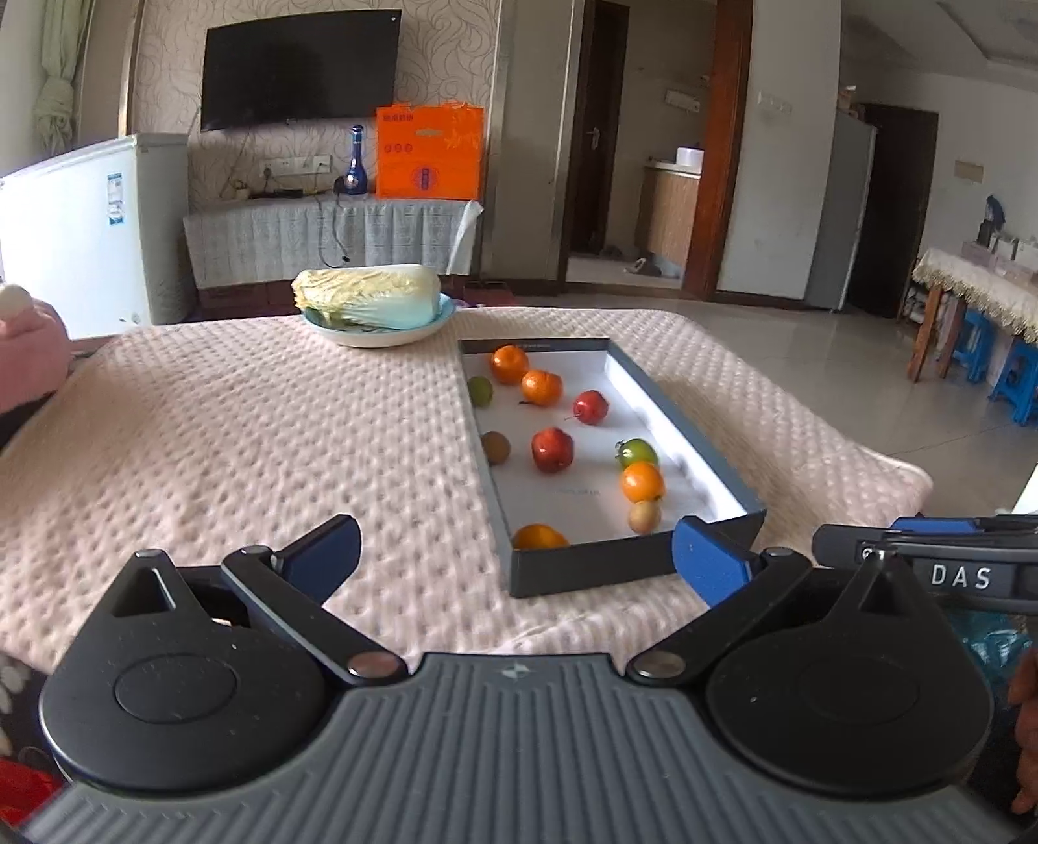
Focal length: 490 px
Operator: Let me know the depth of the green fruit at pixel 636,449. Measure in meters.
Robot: 0.372
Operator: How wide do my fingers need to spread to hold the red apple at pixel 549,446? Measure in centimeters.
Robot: 3.2
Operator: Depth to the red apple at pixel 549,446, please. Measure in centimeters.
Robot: 36.4
